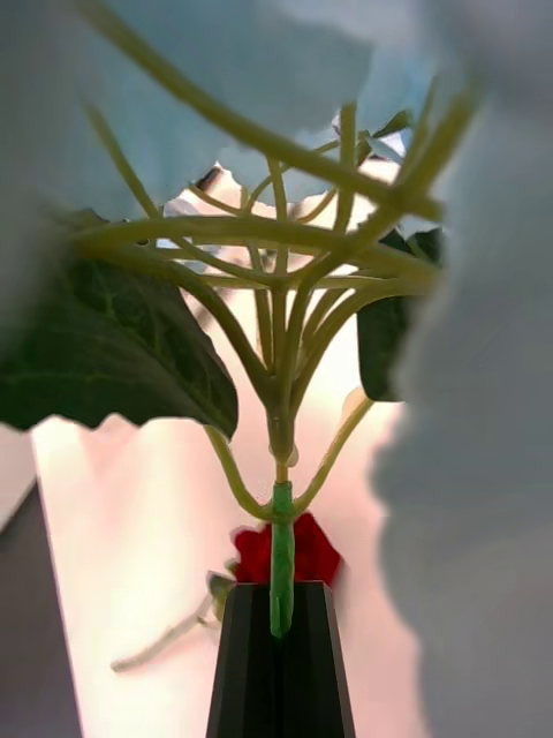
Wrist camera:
- pixel 174,702 depth: 16.2 in.
- pixel 402,498 depth from viewpoint: 14.0 in.
- real distance pixel 112,642 to pixel 413,629: 14.3 in.
- range to pixel 335,518: 15.3 in.
- lens-to-pixel 112,642 distance: 19.9 in.
- pixel 310,441 vs pixel 413,629 nearer: Pixel 413,629.
- camera range to pixel 425,585: 12.4 in.
- pixel 310,441 distance from pixel 335,518: 3.2 in.
